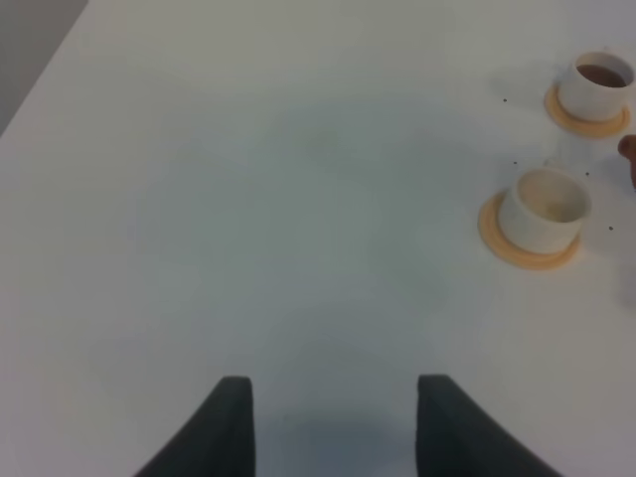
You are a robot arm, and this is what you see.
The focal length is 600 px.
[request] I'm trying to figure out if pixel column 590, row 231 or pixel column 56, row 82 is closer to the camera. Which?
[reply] Pixel column 590, row 231
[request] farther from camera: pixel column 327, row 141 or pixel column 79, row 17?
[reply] Pixel column 79, row 17
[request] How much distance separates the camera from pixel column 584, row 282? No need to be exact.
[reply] 42 cm
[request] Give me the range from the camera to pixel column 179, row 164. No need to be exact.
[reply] 48 cm
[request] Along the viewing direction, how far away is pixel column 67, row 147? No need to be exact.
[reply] 49 cm
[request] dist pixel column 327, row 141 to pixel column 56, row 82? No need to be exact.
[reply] 25 cm
